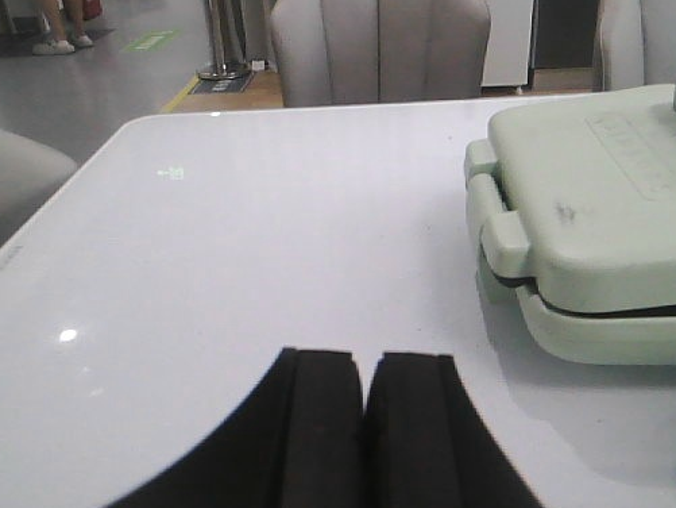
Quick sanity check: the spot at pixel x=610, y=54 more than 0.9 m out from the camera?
yep
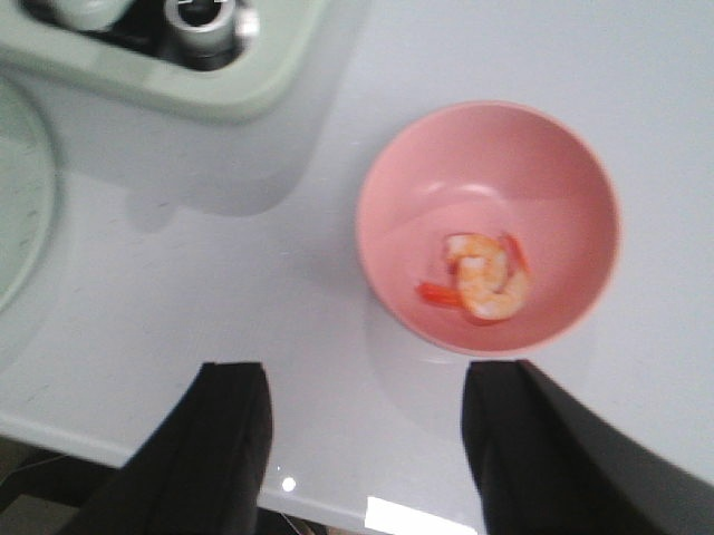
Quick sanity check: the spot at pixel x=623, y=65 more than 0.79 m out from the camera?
nope
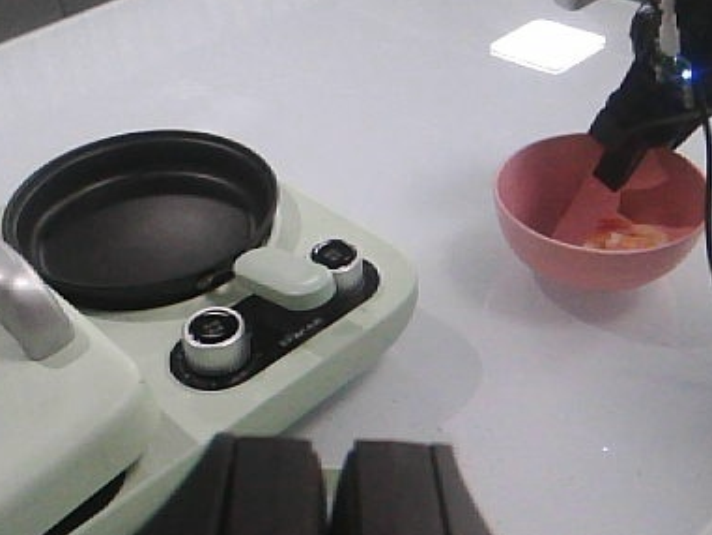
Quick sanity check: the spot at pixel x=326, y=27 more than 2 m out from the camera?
nope
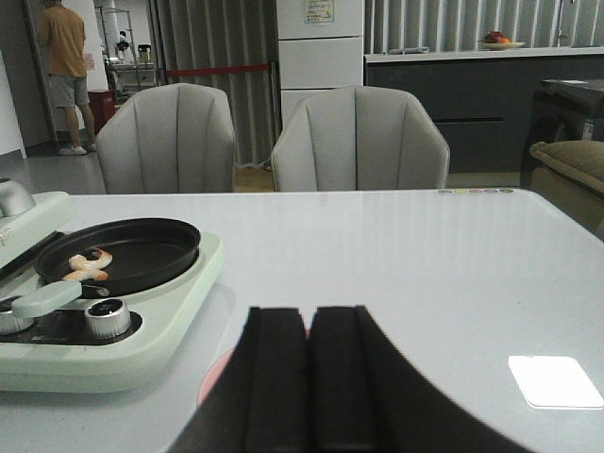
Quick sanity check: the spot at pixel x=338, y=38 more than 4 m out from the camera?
nope
